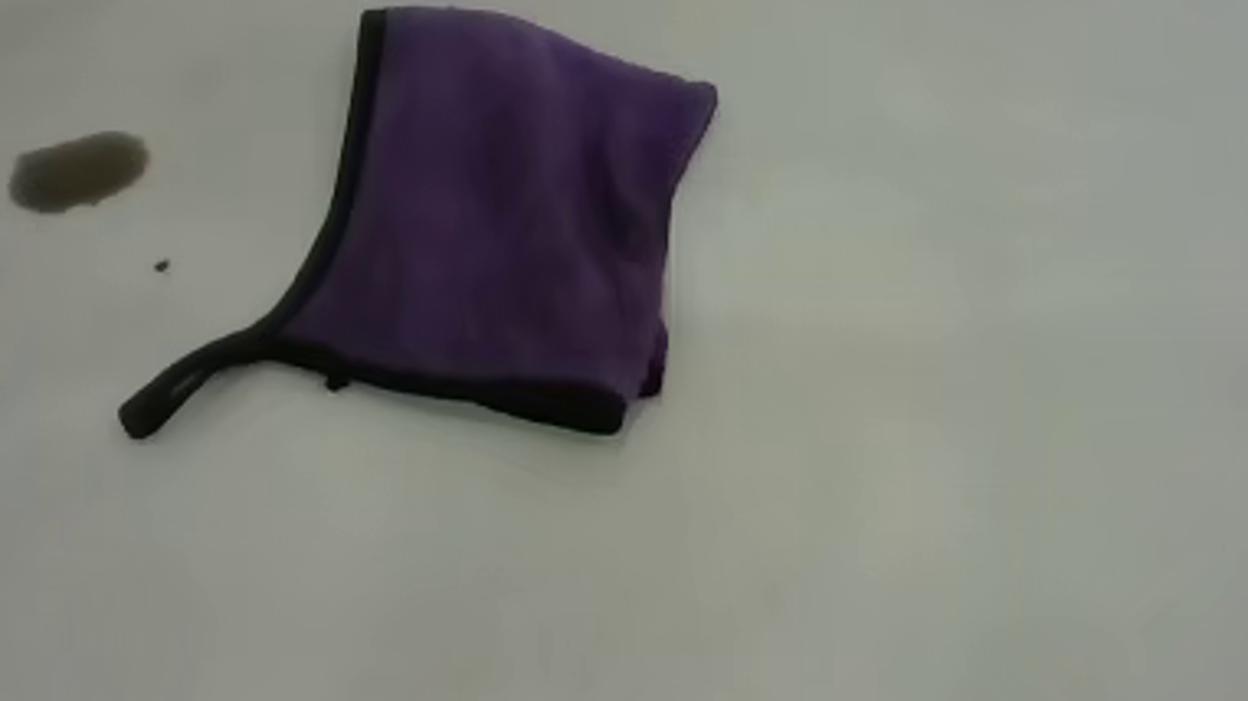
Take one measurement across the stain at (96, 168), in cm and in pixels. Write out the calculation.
Real size ≈ 4.2 cm
Opposite edges: (9, 192), (148, 154)
Size in pixels = √((148 − 9)² + (192 − 154)²) = 144 px
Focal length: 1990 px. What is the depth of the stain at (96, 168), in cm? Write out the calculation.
Depth = focal length × real size ÷ size in pixels = 1990 × 4.2 ÷ 144 = 58.0 cm
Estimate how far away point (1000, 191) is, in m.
0.575
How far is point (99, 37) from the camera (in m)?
0.621
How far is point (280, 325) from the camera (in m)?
0.556
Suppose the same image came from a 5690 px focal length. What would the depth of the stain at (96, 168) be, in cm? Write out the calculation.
Depth = focal length × real size ÷ size in pixels = 5690 × 4.2 ÷ 144 = 166.0 cm
